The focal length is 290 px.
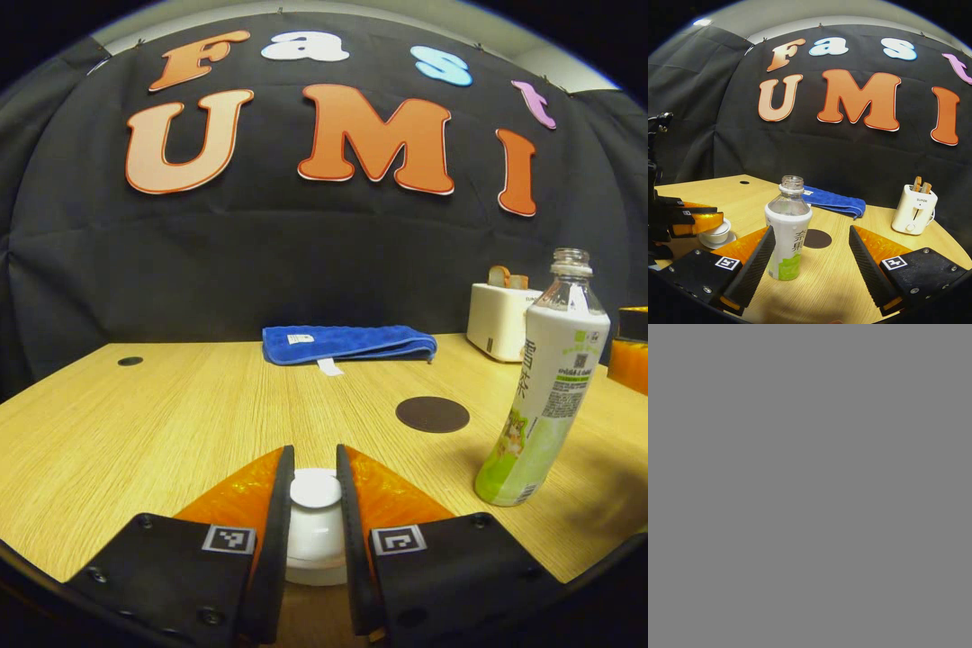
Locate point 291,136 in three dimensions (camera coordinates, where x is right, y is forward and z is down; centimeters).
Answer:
(-5.9, 45.7, -42.4)

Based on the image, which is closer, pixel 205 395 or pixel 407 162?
pixel 205 395

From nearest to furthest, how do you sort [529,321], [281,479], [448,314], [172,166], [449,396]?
[281,479]
[529,321]
[449,396]
[172,166]
[448,314]

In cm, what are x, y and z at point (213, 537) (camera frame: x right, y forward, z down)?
(-3.2, 5.8, 7.2)

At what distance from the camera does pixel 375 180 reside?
1.618 ft

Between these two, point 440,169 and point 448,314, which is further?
point 448,314

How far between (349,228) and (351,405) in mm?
374

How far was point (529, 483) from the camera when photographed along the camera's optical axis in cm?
12.9

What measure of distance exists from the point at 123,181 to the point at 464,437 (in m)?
0.776

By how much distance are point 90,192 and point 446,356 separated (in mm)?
859

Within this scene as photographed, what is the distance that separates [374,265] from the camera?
0.561m

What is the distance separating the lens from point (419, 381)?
0.407 metres

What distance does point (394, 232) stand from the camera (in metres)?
0.538

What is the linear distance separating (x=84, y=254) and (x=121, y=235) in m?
0.110

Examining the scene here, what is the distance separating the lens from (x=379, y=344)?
515 mm

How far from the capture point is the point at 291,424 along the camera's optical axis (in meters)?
0.303

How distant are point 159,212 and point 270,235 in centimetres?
24.4

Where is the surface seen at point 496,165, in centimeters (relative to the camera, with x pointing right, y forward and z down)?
(40.3, 48.1, -41.3)

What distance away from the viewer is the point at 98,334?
1.745ft

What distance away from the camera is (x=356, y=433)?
28.2 centimetres

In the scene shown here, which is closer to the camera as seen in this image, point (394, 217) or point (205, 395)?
point (205, 395)

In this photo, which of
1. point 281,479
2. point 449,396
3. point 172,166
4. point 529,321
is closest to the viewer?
point 281,479

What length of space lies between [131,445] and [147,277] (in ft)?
1.413
